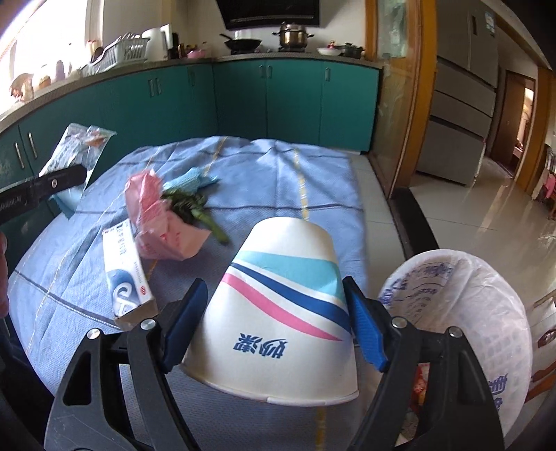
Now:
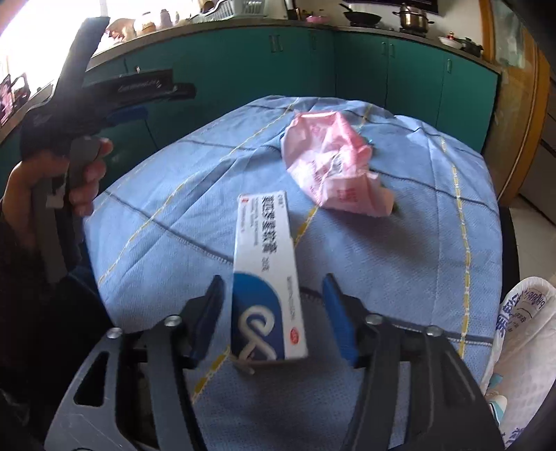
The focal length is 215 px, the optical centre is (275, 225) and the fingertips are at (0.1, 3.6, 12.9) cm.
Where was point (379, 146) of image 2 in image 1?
[223, 181]
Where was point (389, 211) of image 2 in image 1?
[195, 251]
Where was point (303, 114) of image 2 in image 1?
[134, 176]
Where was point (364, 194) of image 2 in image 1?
[158, 245]
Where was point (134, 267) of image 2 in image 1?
[44, 337]
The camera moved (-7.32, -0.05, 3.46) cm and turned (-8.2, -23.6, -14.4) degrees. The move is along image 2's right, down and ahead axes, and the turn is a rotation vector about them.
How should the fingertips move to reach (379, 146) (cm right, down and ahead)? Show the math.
Match in image 1: (223, 181)
Lens distortion: too large to triangulate
Depth by eye ≈ 26.3 cm
Right of the camera ≈ 14.6 cm
Down from the camera ≈ -11.1 cm
From the fingertips = (right, down, depth) − fingertips = (14.6, -11.1, 26.3) − (0.1, 3.6, 12.9) = (14.5, -14.7, 13.4) cm
If I closed now, would that point be between the fingertips? no
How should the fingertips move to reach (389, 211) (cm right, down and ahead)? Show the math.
Match in image 1: (195, 251)
Lens distortion: too large to triangulate
Depth by eye ≈ 14.8 cm
Right of the camera ≈ 8.8 cm
Down from the camera ≈ -1.1 cm
From the fingertips = (right, down, depth) − fingertips = (8.8, -1.1, 14.8) − (0.1, 3.6, 12.9) = (8.7, -4.7, 1.9) cm
If I closed now, would that point be between the fingertips? no
